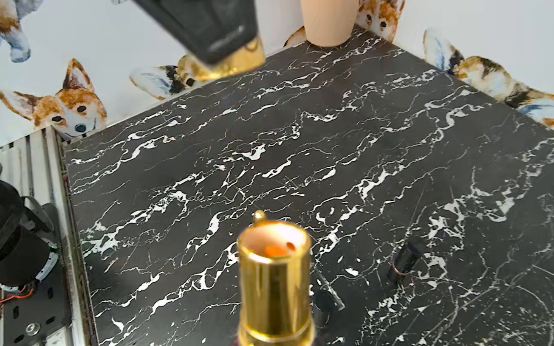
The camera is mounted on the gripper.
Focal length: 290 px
Question: In this picture, how far from the camera is the spot at pixel 388,74 in centimetres?
Answer: 59.1

Question: Depth reading at the spot at pixel 10,87 in centimetres?
Answer: 51.9

Question: Report the depth value at the spot at pixel 281,62. Report lengths in centimetres.
Answer: 65.7

Question: Estimate how far from the lens the spot at pixel 167,142 is. Report lengths in centimetres.
Answer: 52.4

Question: ok so the spot at pixel 450,49 and the spot at pixel 480,175, which one is further away from the camera in this shot
Answer: spot at pixel 450,49

Question: Depth to the spot at pixel 174,138, please. Report lengths in centimetres.
Answer: 52.9

Question: Not the pixel distance, the real one: how far is the spot at pixel 480,175 from the spot at pixel 450,49 in centimetres?
Answer: 28.7

Question: Measure the straight-line distance from the spot at pixel 281,62 to the spot at pixel 174,138. Report lengths in centimetres.
Answer: 29.3

